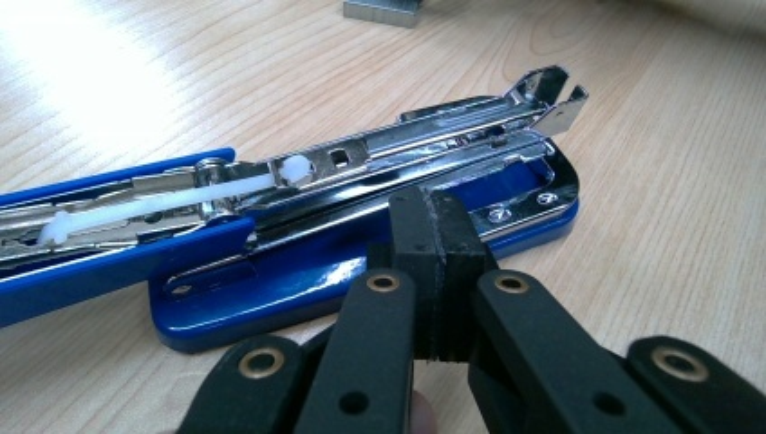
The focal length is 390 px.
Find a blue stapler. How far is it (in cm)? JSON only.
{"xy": [242, 235], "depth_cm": 9.1}
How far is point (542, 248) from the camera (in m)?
0.130
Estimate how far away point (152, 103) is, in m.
0.154
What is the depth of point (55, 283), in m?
0.079
